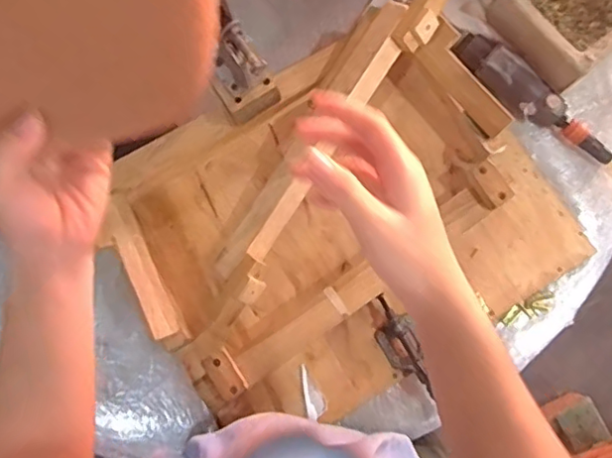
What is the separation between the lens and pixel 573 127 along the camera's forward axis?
77.8 centimetres

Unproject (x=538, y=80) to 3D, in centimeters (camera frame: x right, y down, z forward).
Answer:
(31.5, -20.1, 77.2)

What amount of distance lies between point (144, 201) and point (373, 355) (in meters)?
0.366

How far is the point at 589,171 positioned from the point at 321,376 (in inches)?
18.12

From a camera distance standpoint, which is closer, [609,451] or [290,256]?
[290,256]

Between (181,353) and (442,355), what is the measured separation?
16.96 inches

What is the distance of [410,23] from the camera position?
2.249ft

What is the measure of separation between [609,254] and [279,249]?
0.452 meters

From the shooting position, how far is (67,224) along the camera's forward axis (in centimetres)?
43.0

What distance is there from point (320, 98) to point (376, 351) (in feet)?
1.363

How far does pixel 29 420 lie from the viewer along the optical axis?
1.480 feet

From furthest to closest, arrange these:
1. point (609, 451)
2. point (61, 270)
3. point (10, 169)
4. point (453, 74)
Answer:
1. point (609, 451)
2. point (453, 74)
3. point (61, 270)
4. point (10, 169)

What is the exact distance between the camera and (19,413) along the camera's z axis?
448 mm

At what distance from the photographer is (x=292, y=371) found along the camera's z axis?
0.735 meters

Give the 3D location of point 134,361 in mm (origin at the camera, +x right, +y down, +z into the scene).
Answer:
(-224, 172, 759)

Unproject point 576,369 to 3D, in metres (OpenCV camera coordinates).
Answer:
(0.703, 0.363, 1.510)

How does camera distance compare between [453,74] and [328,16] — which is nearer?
[453,74]

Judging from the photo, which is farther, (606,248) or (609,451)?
(609,451)

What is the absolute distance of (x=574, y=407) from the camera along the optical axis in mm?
1353

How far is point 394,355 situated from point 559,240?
0.269 metres

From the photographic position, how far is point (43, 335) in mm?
442

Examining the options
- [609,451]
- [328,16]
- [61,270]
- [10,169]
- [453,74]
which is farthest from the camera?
[609,451]

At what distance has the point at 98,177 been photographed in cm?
44.6
